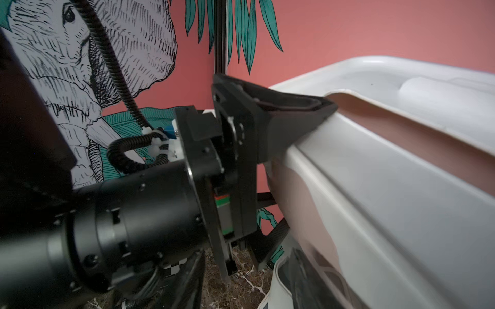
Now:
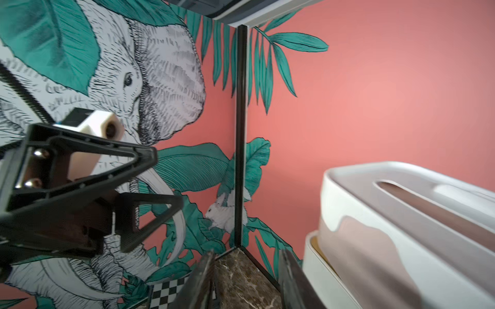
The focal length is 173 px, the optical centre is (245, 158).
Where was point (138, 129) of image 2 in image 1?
[91, 84]
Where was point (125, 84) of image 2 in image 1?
[65, 19]
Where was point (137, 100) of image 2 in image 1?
[85, 44]
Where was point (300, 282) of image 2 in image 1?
on the gripper
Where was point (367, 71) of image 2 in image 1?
[363, 16]
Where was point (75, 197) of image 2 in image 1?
moved
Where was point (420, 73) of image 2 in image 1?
[423, 15]
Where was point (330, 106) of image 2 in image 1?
[318, 61]
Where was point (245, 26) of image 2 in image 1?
out of view
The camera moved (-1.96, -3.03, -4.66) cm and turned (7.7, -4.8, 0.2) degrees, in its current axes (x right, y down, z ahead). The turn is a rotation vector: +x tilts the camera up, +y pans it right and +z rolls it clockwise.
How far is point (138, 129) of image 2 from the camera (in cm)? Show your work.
In image 1: (91, 84)
Lens distortion: small
Corrected for the turn = (91, 84) rotated by (-7.7, 4.8, -0.2) degrees = (121, 114)
Disparity in x = 121 - 138 = -17 px
Pixels from centre = 121 - 245 = -124 px
Depth = (focal length * move right - pixels from centre * move ahead) / disparity = (173 * (-1.96) - (-124) * (-4.66)) / (-17) = (-339.08 - 577.84) / (-17) = -916.92 / (-17) = 53.9 cm
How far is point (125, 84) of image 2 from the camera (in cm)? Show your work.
In image 1: (65, 19)
Lens distortion: small, but non-square pixels can throw off triangulation
Depth by eye: about 49.3 cm
